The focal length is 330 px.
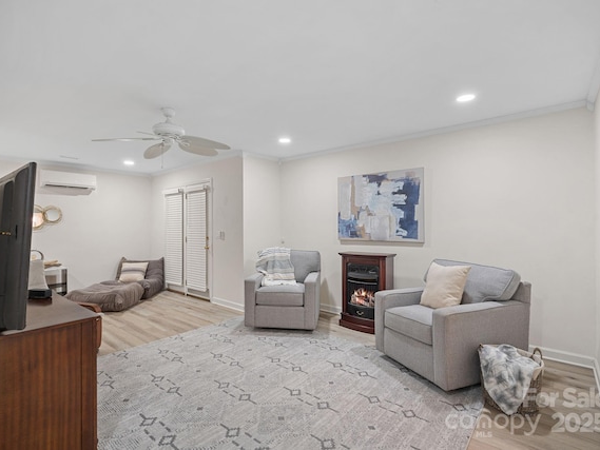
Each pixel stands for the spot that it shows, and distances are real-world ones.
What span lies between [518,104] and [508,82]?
58 centimetres

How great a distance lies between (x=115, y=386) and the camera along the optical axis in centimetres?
255

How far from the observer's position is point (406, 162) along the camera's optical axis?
402 centimetres

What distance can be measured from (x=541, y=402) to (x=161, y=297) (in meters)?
5.28

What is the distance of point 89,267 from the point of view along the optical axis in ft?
18.8

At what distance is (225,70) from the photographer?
2331 millimetres

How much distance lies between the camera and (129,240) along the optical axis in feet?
20.7

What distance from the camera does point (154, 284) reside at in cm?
572

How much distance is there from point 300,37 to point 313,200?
3030 mm

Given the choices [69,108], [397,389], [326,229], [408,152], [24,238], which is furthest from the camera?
[326,229]

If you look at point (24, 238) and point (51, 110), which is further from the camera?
point (51, 110)

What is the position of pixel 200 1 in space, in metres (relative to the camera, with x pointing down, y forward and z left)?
(-1.10, 1.63, 0.49)

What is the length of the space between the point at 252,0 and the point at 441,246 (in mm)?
3117

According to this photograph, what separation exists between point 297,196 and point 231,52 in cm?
309

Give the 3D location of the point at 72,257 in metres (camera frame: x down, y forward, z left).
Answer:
(0.55, 5.52, 3.85)

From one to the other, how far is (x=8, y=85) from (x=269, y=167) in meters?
3.21

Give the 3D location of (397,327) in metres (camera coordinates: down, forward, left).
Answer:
(0.88, 2.86, -0.83)

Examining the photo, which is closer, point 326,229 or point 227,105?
point 227,105

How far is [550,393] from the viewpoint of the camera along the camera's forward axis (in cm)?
250

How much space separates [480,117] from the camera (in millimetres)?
3352

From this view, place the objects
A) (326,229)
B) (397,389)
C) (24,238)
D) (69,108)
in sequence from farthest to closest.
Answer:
(326,229) > (69,108) > (397,389) > (24,238)

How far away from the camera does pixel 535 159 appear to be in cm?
318

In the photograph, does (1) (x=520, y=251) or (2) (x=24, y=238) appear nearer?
(2) (x=24, y=238)
